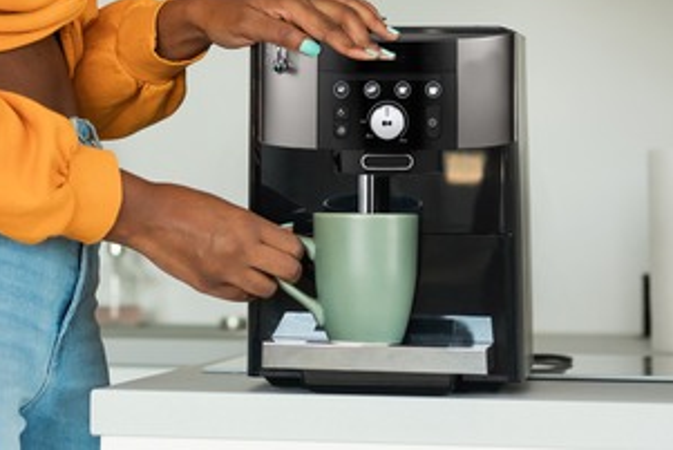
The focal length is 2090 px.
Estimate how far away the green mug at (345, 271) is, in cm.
130.4
